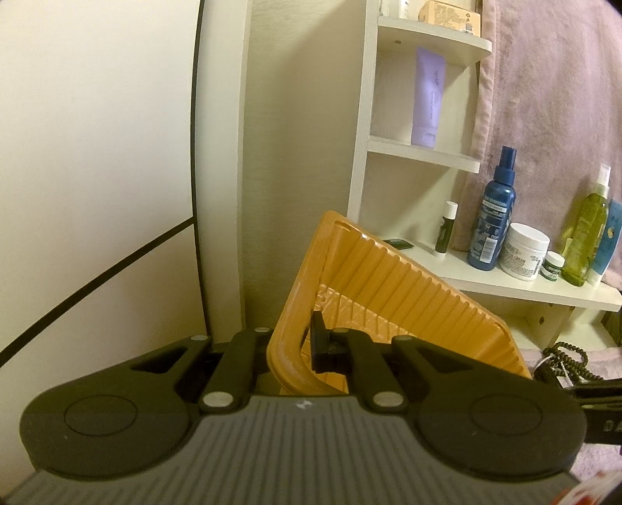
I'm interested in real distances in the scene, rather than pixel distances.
<question>Checking: how far is the point at (217, 63) from the point at (84, 130)? Reply in plain English.</question>
<answer>Roughly 0.198 m.</answer>
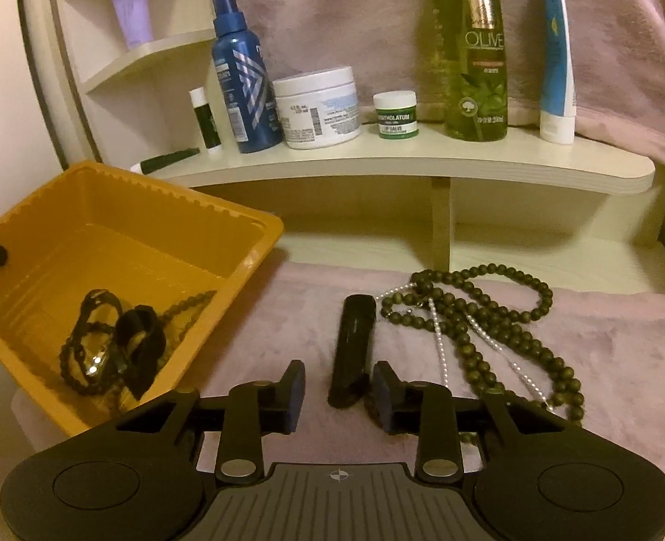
<question>Checking: how far is the point at (424, 456) from the point at (146, 201)? Reply in plain English.</question>
<answer>Roughly 0.317 m.</answer>
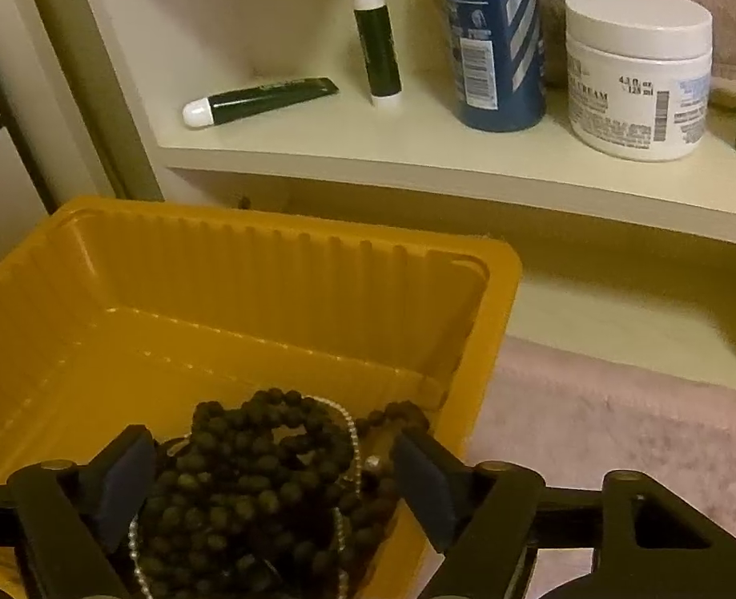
<question>Checking: how far is the point at (282, 331) from the point at (154, 159)? Reply in plain English.</question>
<answer>Roughly 0.119 m.</answer>
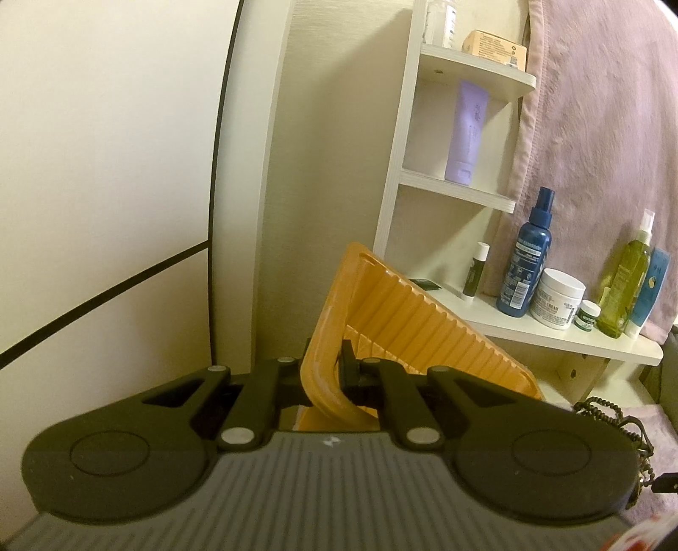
<question>Checking: how far is the point at (246, 308) from the point at (516, 326)? Reply in plain English.</question>
<answer>Roughly 0.349 m.</answer>
